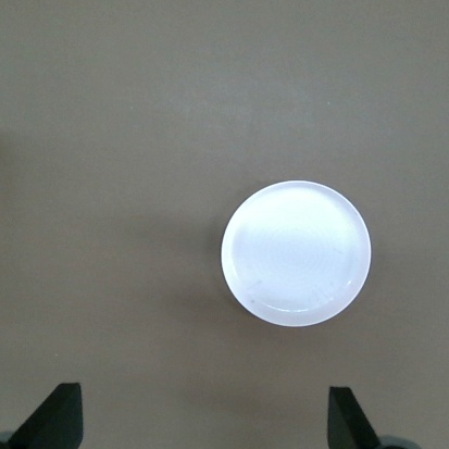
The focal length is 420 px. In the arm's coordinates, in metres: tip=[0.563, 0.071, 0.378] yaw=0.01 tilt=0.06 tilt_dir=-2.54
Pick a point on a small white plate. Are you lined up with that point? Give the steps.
Small white plate: at (295, 246)
Going straight down, the gripper lands at: (240, 244)
Gap right in the image ≈ 0.070 m
Gap up in the image ≈ -0.002 m
Image right, in the arm's axes = (cos(yaw), sin(yaw)) = (cos(0.01), sin(0.01)) = (1.000, 0.010)
Image up, in the arm's axes = (-sin(yaw), cos(yaw)) = (-0.010, 1.000)
Move = gap right × image right + gap up × image up = 0.070 × (1.000, 0.010) + (-0.002) × (-0.010, 1.000) = (0.070, -0.001) m
Target = tip + move = (0.563, 0.071) + (0.070, -0.001) = (0.633, 0.070) m
Length of the move = √(0.070² + (-0.001)²) = 0.070 m
Lined up (within 0.02 m)? 0.070 ≥ 0.02, so no
